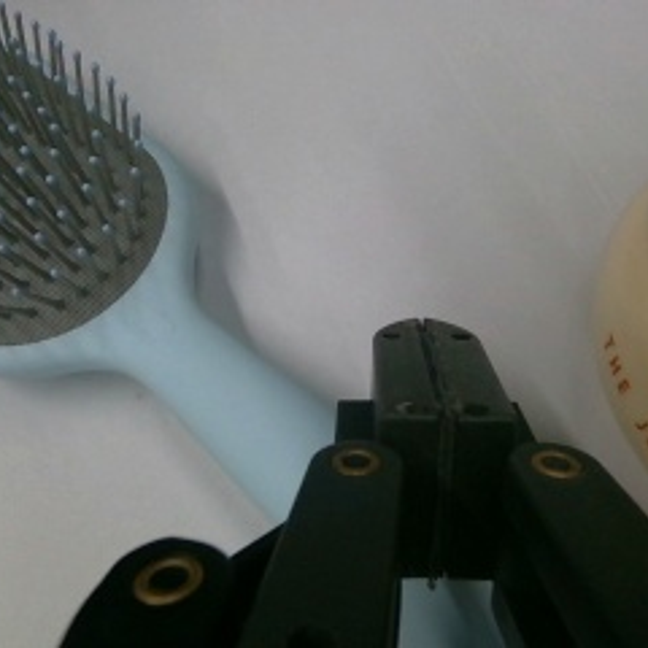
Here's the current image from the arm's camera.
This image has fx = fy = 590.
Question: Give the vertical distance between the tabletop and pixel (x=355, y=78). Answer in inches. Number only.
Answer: 0.0

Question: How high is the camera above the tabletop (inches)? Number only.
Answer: 5.2

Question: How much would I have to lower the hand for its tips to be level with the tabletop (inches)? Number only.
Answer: 1.1

